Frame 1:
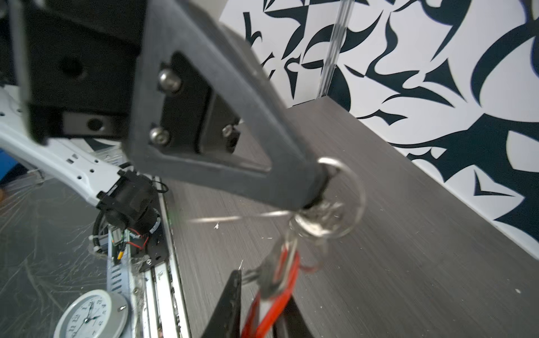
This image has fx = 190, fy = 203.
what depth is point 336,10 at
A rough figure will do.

It's 26 inches away.

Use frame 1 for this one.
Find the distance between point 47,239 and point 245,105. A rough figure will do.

Straight line: 24 inches.

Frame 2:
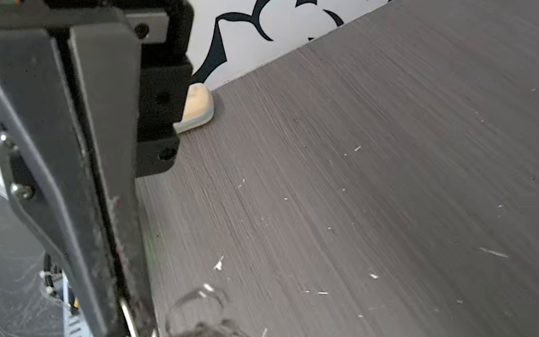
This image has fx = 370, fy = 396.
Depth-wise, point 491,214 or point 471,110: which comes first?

Point 491,214 is closer to the camera.

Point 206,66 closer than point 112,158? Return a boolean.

false

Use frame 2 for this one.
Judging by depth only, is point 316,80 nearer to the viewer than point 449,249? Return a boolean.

false

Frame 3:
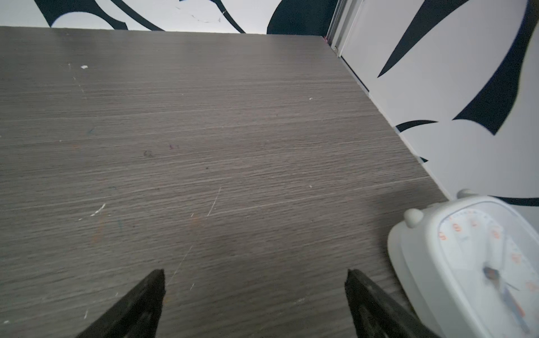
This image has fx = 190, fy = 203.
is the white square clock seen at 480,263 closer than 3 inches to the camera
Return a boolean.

false

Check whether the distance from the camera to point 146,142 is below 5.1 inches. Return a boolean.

false

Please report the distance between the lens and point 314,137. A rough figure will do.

I'd estimate 9 inches.

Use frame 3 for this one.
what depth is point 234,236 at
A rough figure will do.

Roughly 6 inches.

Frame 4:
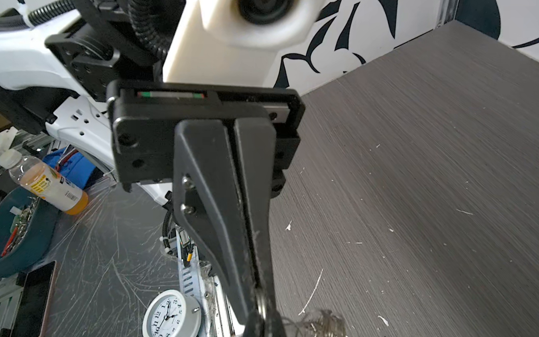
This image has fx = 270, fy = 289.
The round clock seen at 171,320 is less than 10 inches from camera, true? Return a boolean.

false

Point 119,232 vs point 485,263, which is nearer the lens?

It looks like point 485,263 is nearer.

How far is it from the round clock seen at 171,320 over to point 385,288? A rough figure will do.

~13 inches

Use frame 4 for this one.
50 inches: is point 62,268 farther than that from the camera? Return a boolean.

false

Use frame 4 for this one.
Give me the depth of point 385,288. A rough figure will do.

About 16 inches from the camera.

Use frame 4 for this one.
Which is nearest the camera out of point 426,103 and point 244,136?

I'd say point 244,136.

